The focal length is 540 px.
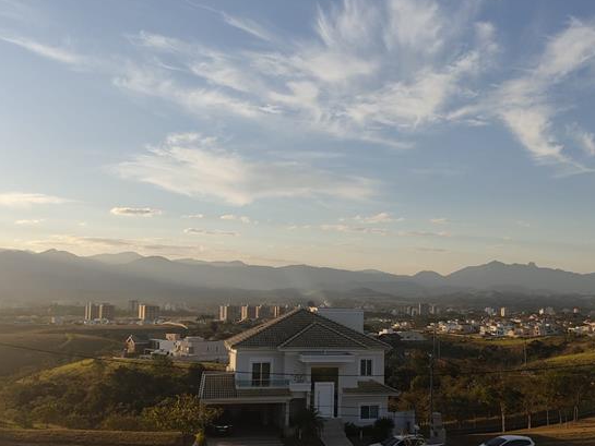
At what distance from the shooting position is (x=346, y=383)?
29441 mm

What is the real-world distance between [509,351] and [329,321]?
37.4m

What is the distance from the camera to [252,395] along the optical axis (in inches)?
1081

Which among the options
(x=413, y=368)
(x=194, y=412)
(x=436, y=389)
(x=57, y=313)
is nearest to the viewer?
(x=194, y=412)

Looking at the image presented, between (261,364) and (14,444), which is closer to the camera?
(14,444)

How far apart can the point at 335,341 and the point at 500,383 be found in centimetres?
1267

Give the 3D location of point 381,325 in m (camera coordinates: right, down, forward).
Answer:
(10.97, 13.42, 69.13)

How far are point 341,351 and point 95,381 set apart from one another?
1913 cm

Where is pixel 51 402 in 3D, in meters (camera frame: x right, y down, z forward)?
(-14.95, 11.07, 33.44)

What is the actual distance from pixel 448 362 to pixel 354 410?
23057 millimetres

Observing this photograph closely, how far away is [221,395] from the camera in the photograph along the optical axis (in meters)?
27.3

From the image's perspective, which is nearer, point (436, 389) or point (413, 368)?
point (436, 389)

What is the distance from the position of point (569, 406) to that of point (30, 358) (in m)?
43.3

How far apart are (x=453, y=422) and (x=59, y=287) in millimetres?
28808

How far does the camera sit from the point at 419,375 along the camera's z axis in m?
40.1

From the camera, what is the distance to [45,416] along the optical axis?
101ft

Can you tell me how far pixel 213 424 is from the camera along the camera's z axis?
27.1 m

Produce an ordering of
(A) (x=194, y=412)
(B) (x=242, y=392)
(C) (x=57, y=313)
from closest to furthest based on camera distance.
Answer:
(A) (x=194, y=412), (B) (x=242, y=392), (C) (x=57, y=313)

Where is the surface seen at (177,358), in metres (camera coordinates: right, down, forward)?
(-11.44, 13.06, 51.97)

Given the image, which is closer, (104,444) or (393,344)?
(104,444)

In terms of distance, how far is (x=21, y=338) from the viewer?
4678 centimetres

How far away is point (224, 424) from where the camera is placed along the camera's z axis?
28388 millimetres

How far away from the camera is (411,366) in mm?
44788
